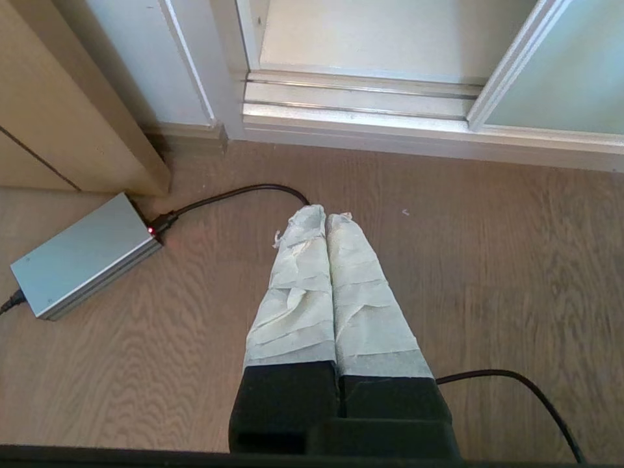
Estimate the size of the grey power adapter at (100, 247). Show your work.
Actual span ≈ 20.9 cm
Opposite edges: (26, 297), (142, 220)
Apparent span = √((142 - 26)² + (297 - 220)²) = 139 px
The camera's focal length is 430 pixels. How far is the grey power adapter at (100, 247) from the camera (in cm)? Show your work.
Depth = focal length · actual span / apparent span = 430 · 20.9 / 139 = 64.7 cm
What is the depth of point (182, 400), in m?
0.65
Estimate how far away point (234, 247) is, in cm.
71.3
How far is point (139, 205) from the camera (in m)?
0.74
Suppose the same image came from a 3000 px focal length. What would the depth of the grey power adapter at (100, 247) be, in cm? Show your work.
Depth = focal length · actual span / apparent span = 3000 · 20.9 / 139 = 451.1 cm
